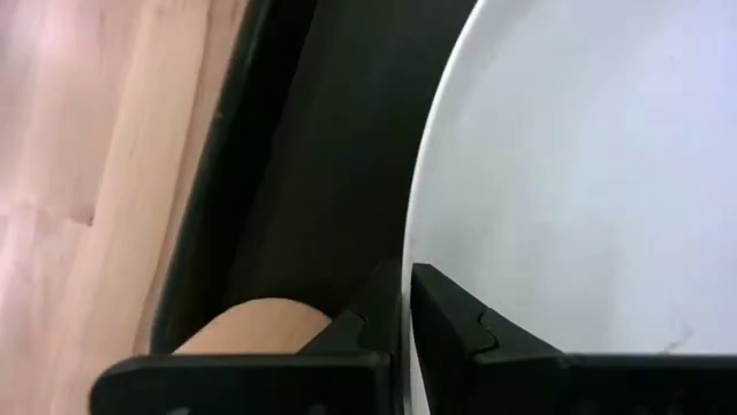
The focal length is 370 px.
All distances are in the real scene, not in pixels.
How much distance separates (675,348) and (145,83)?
0.244 metres

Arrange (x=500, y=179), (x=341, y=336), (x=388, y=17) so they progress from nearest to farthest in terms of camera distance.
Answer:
(x=341, y=336) → (x=500, y=179) → (x=388, y=17)

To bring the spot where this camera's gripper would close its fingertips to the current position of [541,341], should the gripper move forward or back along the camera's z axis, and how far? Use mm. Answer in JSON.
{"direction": "back", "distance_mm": 47}

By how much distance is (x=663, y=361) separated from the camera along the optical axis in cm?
3.5

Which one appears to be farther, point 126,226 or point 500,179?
point 126,226

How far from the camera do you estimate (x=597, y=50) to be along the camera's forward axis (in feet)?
0.379

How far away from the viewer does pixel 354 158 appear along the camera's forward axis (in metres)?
0.166

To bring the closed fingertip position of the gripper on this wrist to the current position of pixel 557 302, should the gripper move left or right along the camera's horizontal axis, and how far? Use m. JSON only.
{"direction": "right", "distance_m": 0.053}

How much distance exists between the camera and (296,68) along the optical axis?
16.2 cm

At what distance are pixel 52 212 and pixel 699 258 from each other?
28.4cm

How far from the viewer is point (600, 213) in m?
0.128

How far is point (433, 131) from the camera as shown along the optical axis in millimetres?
109

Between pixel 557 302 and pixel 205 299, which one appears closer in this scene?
pixel 557 302

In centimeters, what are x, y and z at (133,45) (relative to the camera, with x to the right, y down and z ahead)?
(-11.0, -7.6, 17.1)

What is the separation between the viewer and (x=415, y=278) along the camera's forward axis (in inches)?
3.60

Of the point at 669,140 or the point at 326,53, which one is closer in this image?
the point at 669,140

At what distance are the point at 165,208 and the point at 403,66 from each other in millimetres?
131

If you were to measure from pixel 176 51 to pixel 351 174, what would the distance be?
0.324 ft

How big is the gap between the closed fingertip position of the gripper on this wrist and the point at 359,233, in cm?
6.4

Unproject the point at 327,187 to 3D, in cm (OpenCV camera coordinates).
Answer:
(-2.0, -1.1, 16.9)

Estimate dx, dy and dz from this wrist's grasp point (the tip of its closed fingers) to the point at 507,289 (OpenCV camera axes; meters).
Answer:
(0.034, 0.006, 0.011)

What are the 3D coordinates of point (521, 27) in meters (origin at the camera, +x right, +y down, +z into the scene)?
(0.043, -0.053, 0.107)

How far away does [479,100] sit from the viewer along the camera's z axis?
0.111m

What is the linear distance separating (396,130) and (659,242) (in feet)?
0.353

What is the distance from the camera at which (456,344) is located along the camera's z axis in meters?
0.063

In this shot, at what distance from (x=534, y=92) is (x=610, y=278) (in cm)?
7.1

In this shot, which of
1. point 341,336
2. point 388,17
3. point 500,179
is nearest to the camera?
point 341,336
